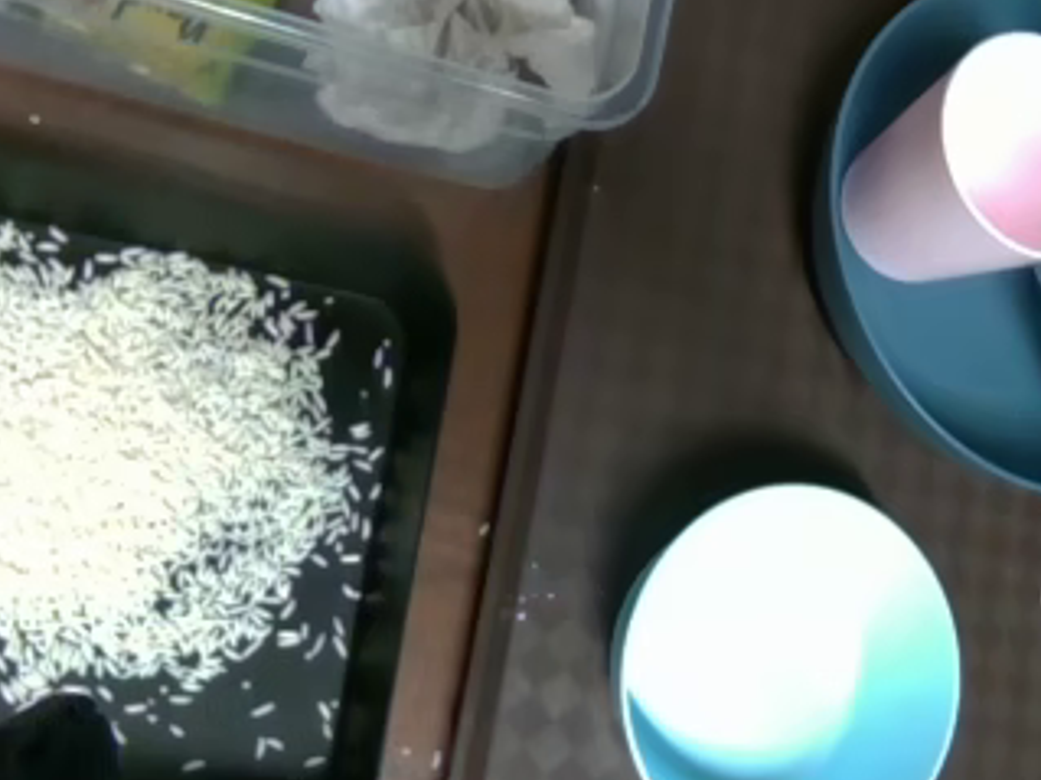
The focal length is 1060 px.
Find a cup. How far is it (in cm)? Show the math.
Position in the image: (990, 181)
Endpoints: (965, 57), (1001, 269)
Apparent size = sqrt((1001 - 965)**2 + (269 - 57)**2) = 215 px
Physical size ~ 7.0 cm
Depth = focal length * physical size / apparent size = 1060 * 7.0 / 215 = 34.5 cm
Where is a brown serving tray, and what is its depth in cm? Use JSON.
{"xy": [699, 399], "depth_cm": 38.6}
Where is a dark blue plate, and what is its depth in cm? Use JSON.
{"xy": [1026, 390], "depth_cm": 42.9}
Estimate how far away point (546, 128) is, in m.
0.31
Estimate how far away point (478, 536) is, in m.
0.35
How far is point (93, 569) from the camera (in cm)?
31.4
